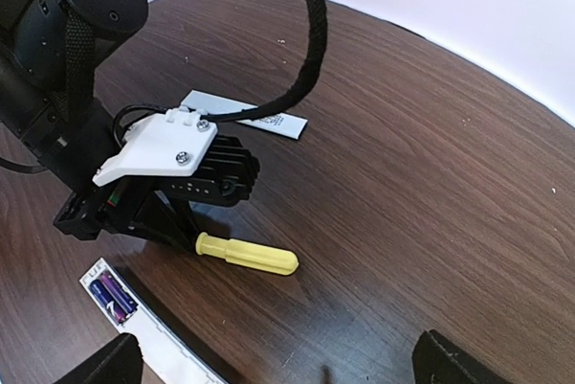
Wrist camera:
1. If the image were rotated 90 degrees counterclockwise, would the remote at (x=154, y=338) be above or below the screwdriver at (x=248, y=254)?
below
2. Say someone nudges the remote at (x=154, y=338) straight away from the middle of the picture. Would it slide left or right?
left
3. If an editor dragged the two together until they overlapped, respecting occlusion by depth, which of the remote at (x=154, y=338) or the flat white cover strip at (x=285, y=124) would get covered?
the flat white cover strip
